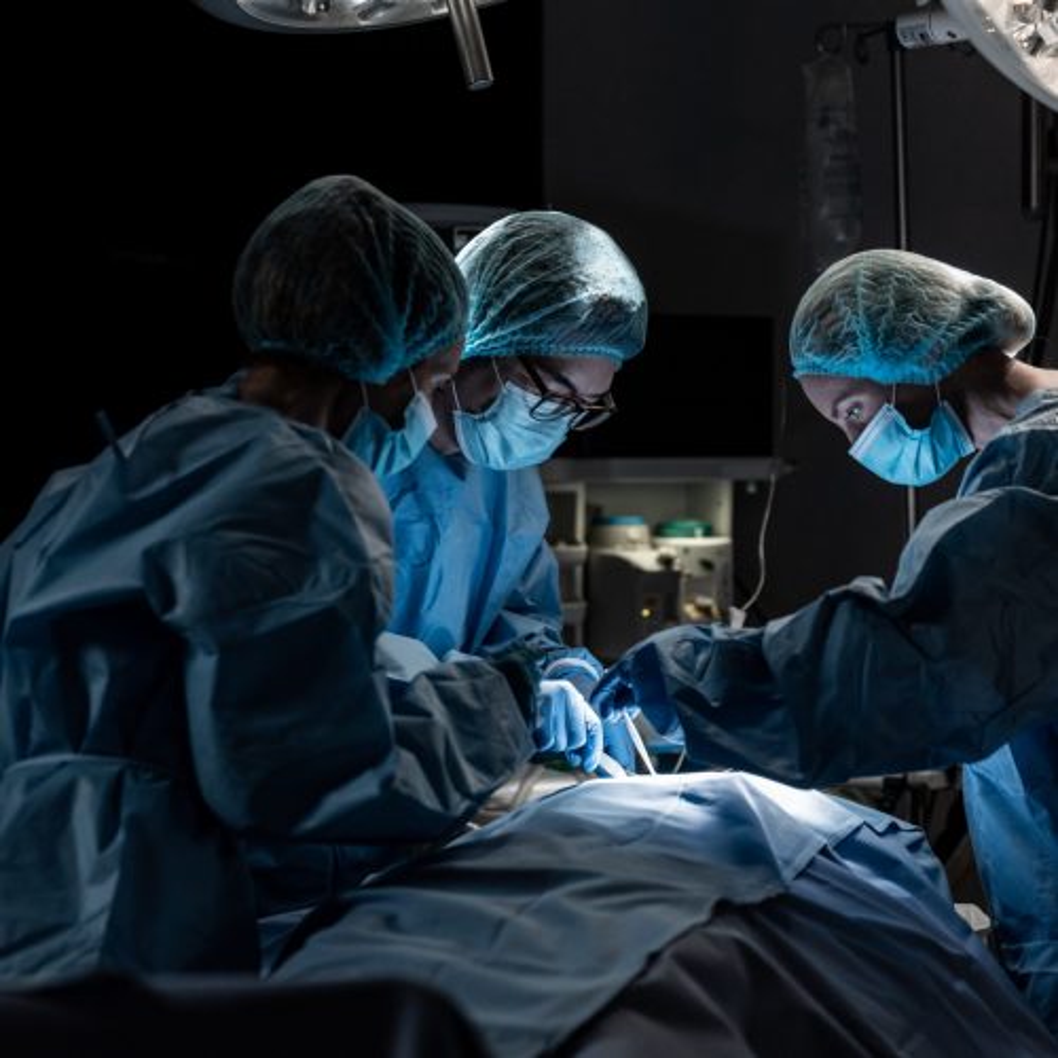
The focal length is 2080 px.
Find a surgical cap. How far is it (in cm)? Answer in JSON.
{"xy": [902, 320], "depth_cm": 258.3}
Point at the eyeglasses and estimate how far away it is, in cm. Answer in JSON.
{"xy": [568, 405], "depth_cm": 282.8}
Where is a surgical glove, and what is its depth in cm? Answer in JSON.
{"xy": [568, 724], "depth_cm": 264.1}
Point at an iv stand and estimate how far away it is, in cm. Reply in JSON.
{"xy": [902, 180], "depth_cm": 362.1}
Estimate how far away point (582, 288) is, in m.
2.79
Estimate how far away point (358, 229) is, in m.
2.33
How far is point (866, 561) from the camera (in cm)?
425.9
